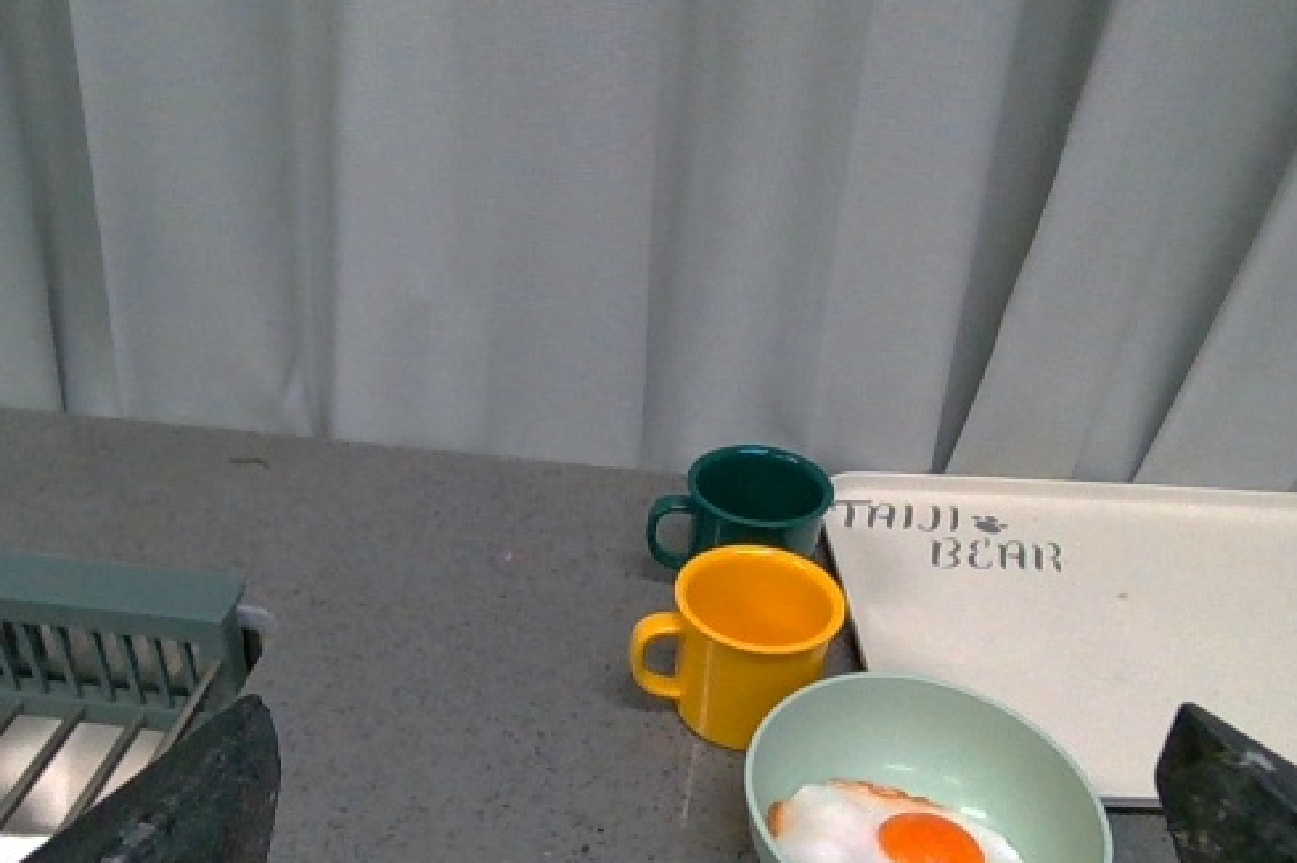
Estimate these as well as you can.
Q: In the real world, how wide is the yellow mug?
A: About 0.073 m across.
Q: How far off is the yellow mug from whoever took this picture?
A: The yellow mug sits about 0.505 m away.
